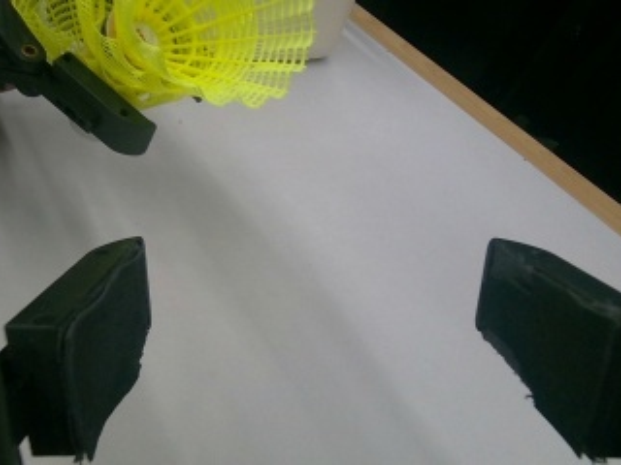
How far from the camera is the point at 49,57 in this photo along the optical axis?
149mm

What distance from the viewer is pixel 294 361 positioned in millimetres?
207

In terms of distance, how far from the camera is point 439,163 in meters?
0.367

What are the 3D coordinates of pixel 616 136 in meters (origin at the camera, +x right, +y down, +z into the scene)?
(1.072, -0.338, 1.567)

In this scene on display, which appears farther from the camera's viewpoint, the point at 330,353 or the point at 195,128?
the point at 195,128

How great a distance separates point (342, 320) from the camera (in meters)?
0.232

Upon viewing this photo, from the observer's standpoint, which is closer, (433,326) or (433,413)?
(433,413)

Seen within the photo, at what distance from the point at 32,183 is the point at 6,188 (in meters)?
0.013

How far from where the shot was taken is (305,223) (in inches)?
10.68

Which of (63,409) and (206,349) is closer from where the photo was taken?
(63,409)

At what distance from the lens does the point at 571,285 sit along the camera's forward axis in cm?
7.7

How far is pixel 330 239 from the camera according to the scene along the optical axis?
26.9 centimetres

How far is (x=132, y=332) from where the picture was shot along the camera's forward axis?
0.268 feet

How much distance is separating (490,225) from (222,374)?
0.235 meters

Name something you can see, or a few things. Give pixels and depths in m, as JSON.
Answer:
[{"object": "shuttlecocks", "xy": [206, 37], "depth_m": 0.170}]

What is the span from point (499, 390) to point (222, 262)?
16.5cm

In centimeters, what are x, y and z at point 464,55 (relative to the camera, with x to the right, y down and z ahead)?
(51.6, -59.9, 146.1)

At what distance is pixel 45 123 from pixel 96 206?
81 millimetres
